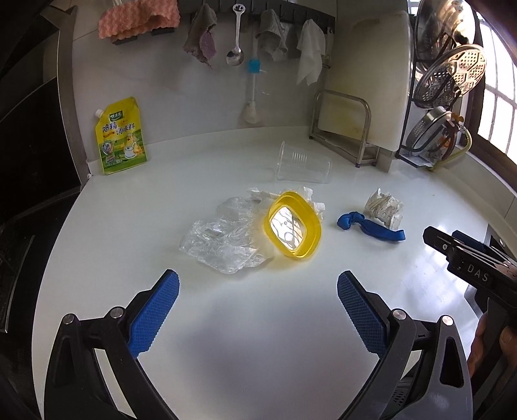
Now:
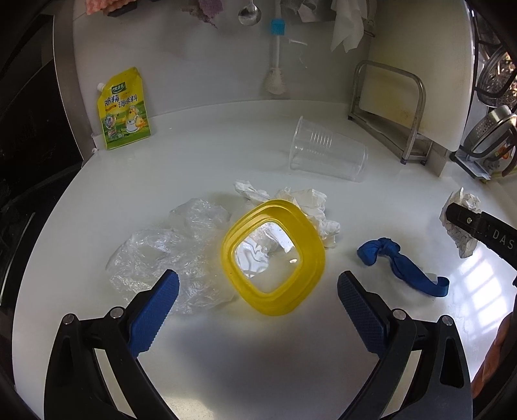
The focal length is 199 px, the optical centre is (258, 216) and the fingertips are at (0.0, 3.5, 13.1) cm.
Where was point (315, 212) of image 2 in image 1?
[308, 199]
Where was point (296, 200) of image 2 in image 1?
[297, 192]
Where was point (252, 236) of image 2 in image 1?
[277, 216]
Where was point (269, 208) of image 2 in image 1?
[284, 198]
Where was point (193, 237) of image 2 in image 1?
[240, 220]
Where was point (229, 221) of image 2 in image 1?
[259, 210]
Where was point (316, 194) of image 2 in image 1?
[306, 189]
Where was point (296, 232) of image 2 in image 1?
[300, 213]
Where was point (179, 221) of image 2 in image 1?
[227, 212]
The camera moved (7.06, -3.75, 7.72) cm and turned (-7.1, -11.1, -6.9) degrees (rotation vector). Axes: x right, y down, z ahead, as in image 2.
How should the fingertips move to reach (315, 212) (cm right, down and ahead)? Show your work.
Match in image 1: (308, 199)
Lens distortion: small
With the camera's turn undone = (308, 199) rotated by (7.1, 11.1, 6.9) degrees = (356, 181)
Disparity in x = 356 − 315 = 41 px
Pixels from centre = 356 − 258 = 98 px
Depth = (focal length × move right − pixels from centre × move ahead) ÷ disparity = (199 × 7.06 − 98 × 7.72) ÷ 41 = (1404.94 − 756.56) ÷ 41 = 648.38 ÷ 41 = 15.8 cm
Right of the camera = (x − centre x) × depth ÷ focal length = (315 − 258) × 15.8 ÷ 199 = 4.5 cm
Down from the camera = (y − centre y) × depth ÷ focal length = (212 − 216) × 15.8 ÷ 199 = -0.3 cm
From the fingertips = (right, down, depth) − fingertips = (4.5, -0.3, 15.8) − (0.0, 3.5, 13.1) = (4.5, -3.8, 2.7) cm
Between the fingers? no
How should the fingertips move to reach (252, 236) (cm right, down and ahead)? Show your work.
Match in image 1: (277, 216)
Lens distortion: small
With the camera's turn undone = (277, 216) rotated by (7.1, 11.1, 6.9) degrees = (319, 196)
Disparity in x = 319 − 252 = 67 px
Pixels from centre = 319 − 258 = 61 px
Depth = (focal length × move right − pixels from centre × move ahead) ÷ disparity = (199 × 7.06 − 61 × 7.72) ÷ 67 = (1404.94 − 470.92) ÷ 67 = 934.02 ÷ 67 = 13.9 cm
Right of the camera = (x − centre x) × depth ÷ focal length = (252 − 258) × 13.9 ÷ 199 = -0.4 cm
Down from the camera = (y − centre y) × depth ÷ focal length = (236 − 216) × 13.9 ÷ 199 = 1.4 cm
From the fingertips = (right, down, depth) − fingertips = (-0.4, 1.4, 13.9) − (0.0, 3.5, 13.1) = (-0.4, -2.1, 0.8) cm
Between the fingers? maybe
